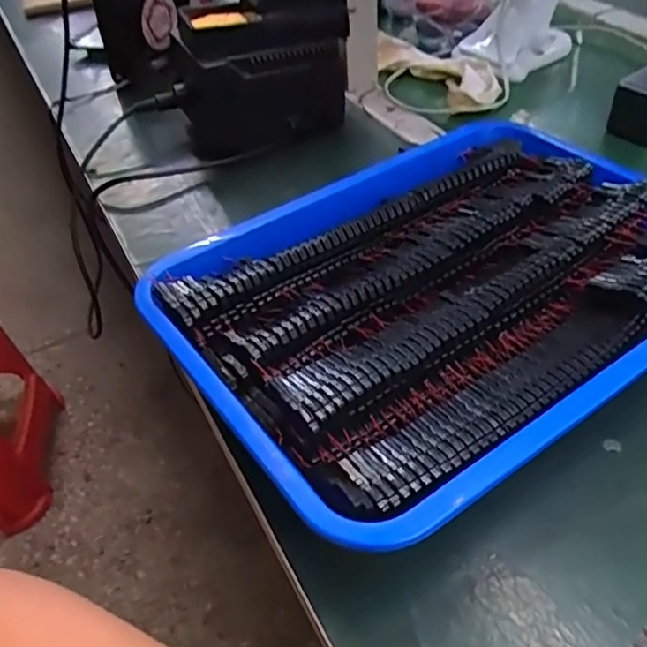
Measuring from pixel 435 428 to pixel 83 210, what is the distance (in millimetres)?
496

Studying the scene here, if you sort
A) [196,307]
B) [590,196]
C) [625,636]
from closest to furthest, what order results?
[625,636] < [196,307] < [590,196]

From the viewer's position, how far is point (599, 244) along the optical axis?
42.5cm

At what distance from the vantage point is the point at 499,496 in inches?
12.79

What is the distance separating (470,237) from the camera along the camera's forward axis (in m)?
0.43

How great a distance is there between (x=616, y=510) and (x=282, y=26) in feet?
1.63

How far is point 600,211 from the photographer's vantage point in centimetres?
44.5

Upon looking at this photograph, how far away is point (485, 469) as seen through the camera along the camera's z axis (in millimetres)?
298

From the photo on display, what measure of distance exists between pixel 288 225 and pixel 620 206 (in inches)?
9.38

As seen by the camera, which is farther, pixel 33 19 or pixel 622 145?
pixel 33 19

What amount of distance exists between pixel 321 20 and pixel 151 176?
21.4 cm

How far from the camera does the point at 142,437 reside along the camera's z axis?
4.571 feet

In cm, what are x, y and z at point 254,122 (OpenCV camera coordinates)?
(-6.7, -19.5, 62.2)

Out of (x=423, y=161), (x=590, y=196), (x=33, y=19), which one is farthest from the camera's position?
(x=33, y=19)

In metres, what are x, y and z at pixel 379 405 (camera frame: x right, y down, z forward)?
(0.032, 0.047, 0.354)

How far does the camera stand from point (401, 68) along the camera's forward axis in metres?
0.75

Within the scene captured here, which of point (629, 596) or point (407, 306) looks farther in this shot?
point (407, 306)

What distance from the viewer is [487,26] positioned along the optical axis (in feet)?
2.51

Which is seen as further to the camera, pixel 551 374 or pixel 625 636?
pixel 551 374

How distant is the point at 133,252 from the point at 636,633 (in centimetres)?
45.3

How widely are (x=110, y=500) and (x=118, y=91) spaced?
2.636 ft

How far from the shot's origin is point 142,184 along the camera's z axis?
1.926 feet

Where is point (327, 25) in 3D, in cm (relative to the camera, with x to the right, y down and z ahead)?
(0.4, -27.4, 59.3)
